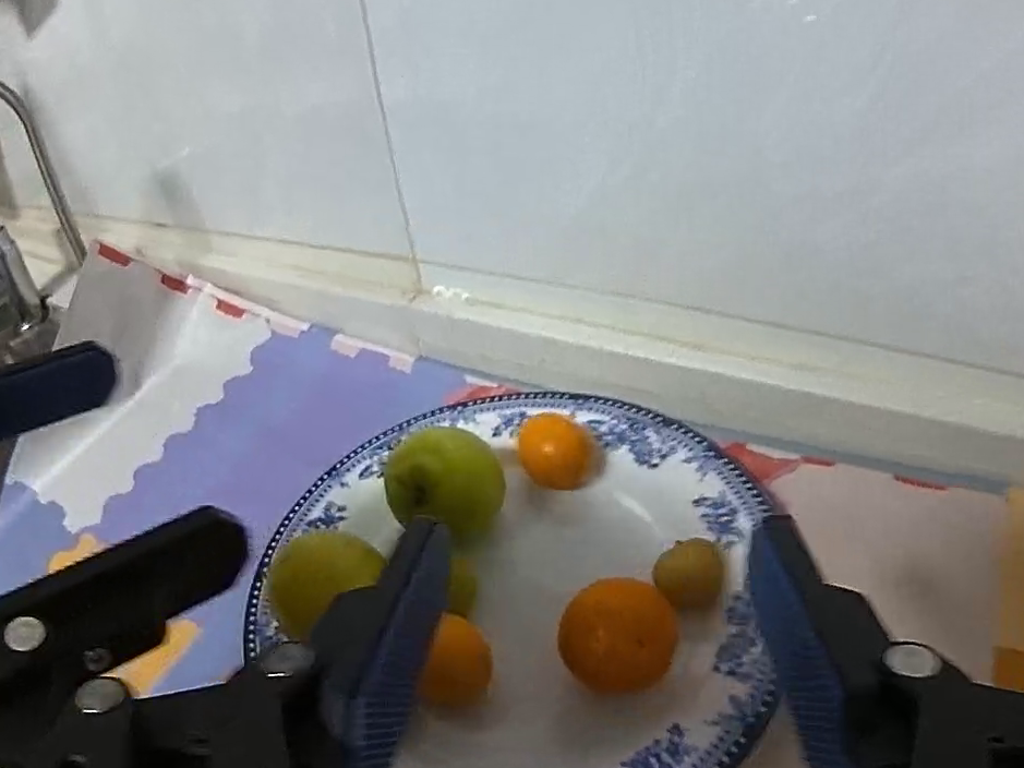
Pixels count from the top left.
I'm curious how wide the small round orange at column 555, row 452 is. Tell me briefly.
Around 35 mm, I'd say.
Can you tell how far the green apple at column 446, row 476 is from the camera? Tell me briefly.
252 mm, roughly.
